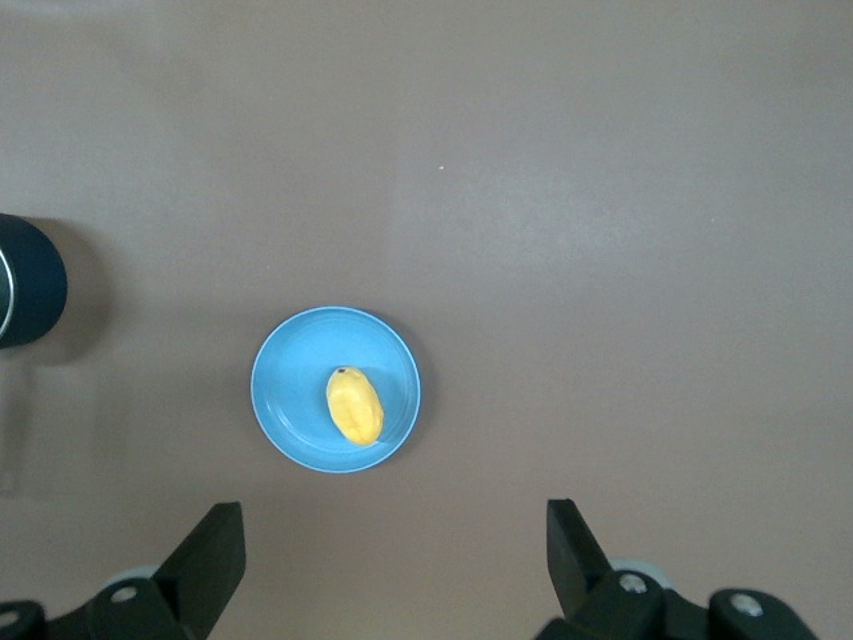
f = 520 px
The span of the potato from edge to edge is 5.6 centimetres.
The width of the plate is 19.9 centimetres.
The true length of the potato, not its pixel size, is 9.2 centimetres.
